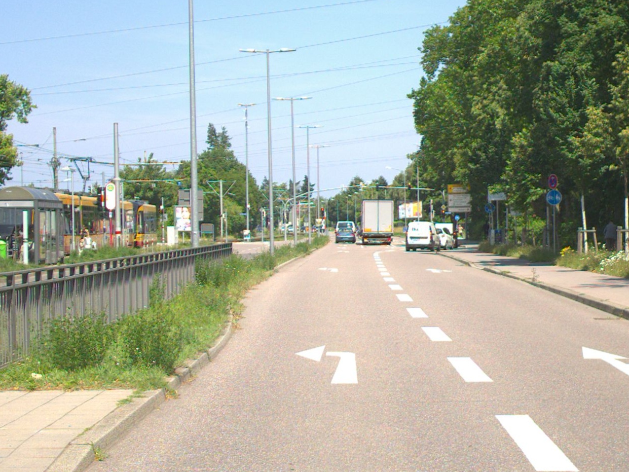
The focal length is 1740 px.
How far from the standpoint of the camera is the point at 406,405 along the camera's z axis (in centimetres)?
1437

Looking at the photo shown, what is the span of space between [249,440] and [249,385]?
4061mm

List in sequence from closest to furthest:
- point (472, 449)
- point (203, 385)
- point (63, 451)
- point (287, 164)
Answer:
point (63, 451) < point (472, 449) < point (203, 385) < point (287, 164)

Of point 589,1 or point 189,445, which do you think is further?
point 589,1

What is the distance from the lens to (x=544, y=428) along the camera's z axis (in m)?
12.7

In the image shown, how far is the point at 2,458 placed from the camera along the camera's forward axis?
10591mm

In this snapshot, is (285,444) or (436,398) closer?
(285,444)

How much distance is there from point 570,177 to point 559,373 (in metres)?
51.7

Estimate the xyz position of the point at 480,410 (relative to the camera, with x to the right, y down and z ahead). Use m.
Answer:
(1.35, 1.40, 14.04)

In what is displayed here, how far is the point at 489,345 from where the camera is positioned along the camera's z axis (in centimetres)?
2172

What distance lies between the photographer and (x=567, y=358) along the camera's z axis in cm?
1958

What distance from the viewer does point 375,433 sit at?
12458 millimetres

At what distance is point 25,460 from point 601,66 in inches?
1954

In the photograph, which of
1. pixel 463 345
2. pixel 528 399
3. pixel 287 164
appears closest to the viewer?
pixel 528 399

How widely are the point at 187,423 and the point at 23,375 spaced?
2558mm

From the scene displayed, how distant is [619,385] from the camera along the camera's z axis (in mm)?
16207

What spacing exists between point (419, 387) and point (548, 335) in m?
7.97

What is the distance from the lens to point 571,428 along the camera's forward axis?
41.8ft

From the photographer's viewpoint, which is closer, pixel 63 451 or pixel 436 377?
pixel 63 451

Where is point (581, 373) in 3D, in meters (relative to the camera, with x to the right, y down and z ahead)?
(2.71, 1.39, 17.52)

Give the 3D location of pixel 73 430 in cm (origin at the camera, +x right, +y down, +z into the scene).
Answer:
(-162, 130, 1175)

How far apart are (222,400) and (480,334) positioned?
9.44 metres

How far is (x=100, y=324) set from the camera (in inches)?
751
